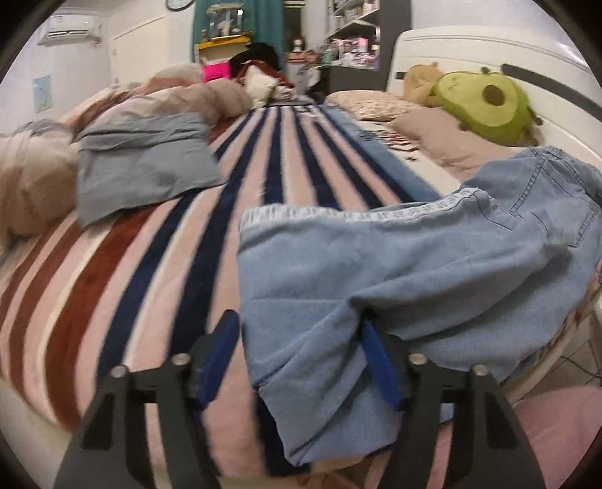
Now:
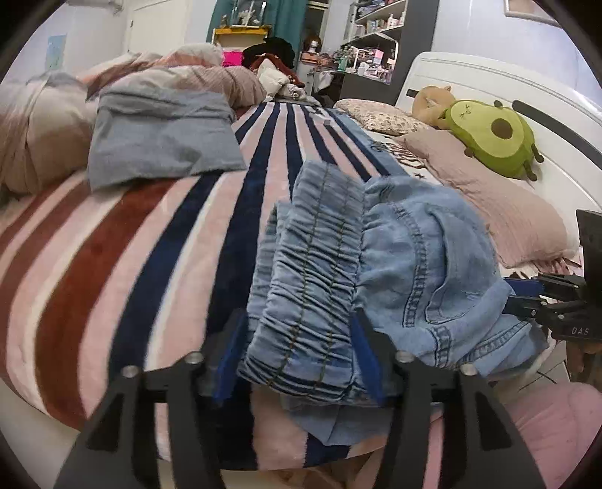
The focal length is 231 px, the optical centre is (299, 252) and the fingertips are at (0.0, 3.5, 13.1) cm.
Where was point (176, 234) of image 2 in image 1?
[153, 259]
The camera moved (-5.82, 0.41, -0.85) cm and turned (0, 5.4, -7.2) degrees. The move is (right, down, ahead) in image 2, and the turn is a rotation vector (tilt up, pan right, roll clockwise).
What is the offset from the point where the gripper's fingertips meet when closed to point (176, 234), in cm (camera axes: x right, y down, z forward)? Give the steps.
Match in image 1: (153, 259)
Lens distortion: too large to triangulate
Estimated depth ≈ 21.7 cm
Right of the camera ≈ -12.8 cm
Down from the camera ≈ -1.9 cm
Offset = (right, down, depth) - fingertips = (-12.8, -1.9, 21.7) - (0.0, 3.5, 13.1) = (-12.8, -5.4, 8.6) cm
Between the fingers? no
